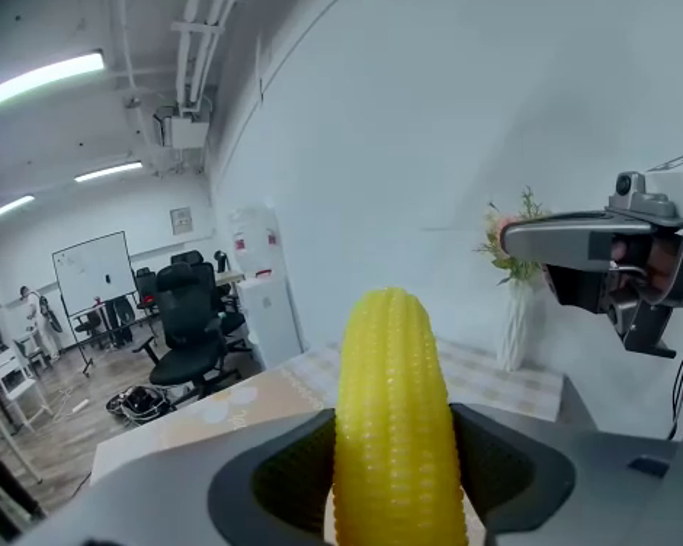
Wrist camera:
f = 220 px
depth order the corn at x=393, y=459 vs the spot at pixel x=441, y=176 - farther	The spot at pixel x=441, y=176.
d_depth(the spot at pixel x=321, y=378, the spot at pixel x=361, y=385)	0.398 meters.
estimated 3D distance, the spot at pixel x=314, y=215 to the corn at x=393, y=459	1.066 meters.
the spot at pixel x=397, y=410 distance from lens	0.078 meters.
the spot at pixel x=266, y=347 camera distance	1.516 meters.
camera range to the spot at pixel x=314, y=215	1.062 meters.
